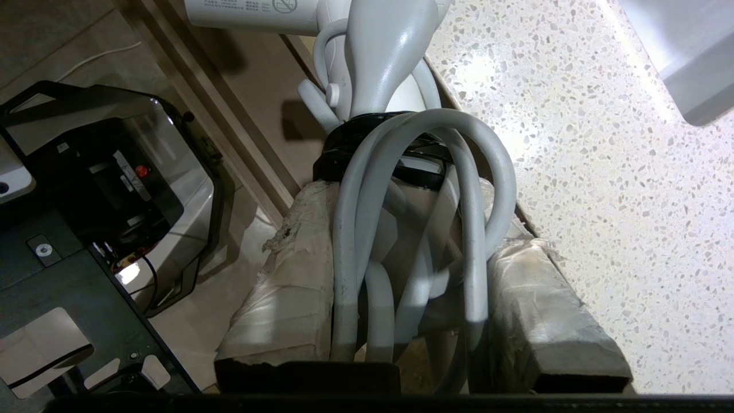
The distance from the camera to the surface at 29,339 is 32.3 cm.
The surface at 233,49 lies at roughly 77.5 cm from the camera.
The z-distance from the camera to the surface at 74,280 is 34.0 cm.
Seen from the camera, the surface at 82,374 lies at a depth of 33.3 cm.
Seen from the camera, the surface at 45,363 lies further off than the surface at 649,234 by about 6.5 cm.
